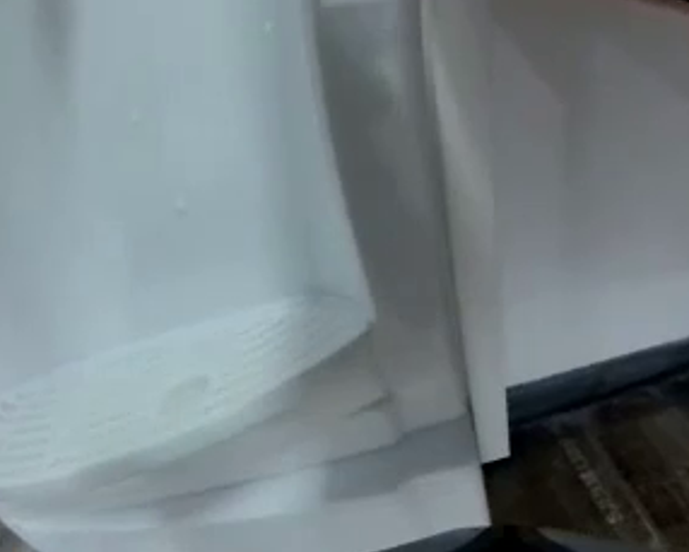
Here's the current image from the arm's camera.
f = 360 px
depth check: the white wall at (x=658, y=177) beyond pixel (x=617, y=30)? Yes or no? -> yes
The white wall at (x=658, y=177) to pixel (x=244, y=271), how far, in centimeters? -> Roughly 49.2 centimeters.
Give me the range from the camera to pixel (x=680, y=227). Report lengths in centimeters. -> About 37.5 centimeters from the camera.
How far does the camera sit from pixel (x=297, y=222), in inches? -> The camera is 5.9 inches from pixel (x=297, y=222).
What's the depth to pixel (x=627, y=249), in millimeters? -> It's about 399 millimeters away.
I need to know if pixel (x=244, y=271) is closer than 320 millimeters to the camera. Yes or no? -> yes
